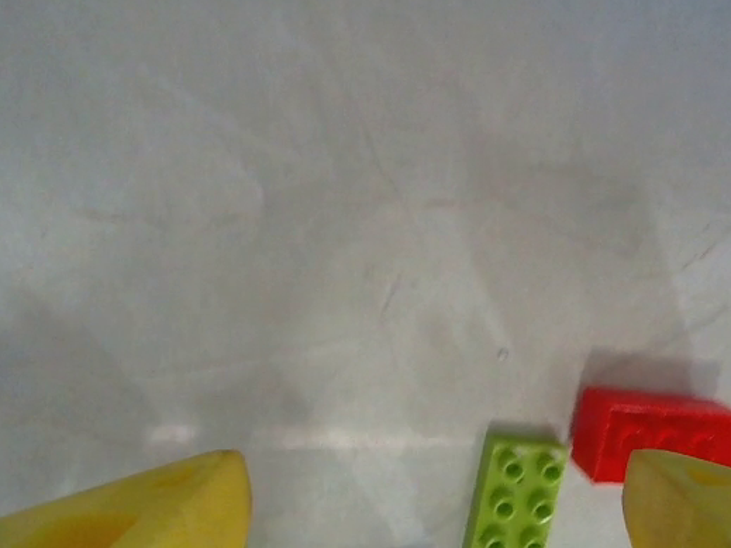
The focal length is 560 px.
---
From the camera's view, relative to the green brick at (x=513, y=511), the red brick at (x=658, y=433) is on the right.
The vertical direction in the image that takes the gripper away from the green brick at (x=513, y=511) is up.
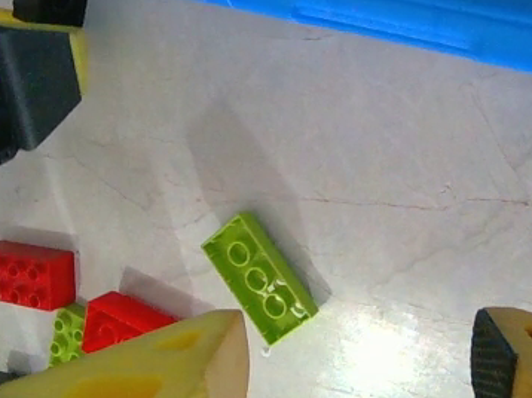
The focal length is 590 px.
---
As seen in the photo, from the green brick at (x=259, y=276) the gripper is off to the right.
